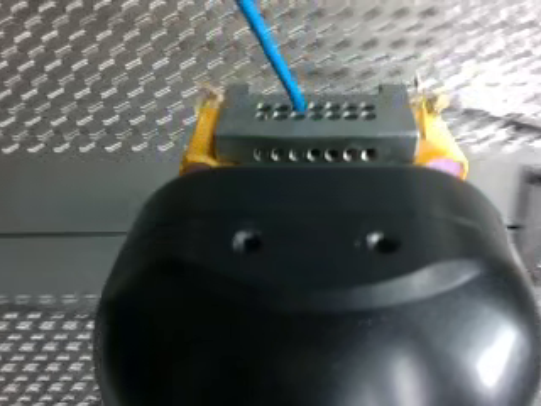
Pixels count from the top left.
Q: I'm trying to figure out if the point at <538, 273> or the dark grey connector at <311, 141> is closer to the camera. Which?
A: The dark grey connector at <311, 141> is closer to the camera.
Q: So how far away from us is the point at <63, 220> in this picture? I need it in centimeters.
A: 42.1 centimeters from the camera.
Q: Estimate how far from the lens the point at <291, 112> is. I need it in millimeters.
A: I'd say 126 millimeters.
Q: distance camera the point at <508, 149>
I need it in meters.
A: Around 0.385 meters.
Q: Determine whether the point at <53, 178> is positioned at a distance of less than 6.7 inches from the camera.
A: No.
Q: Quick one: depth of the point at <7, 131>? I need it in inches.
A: I'd estimate 16.0 inches.
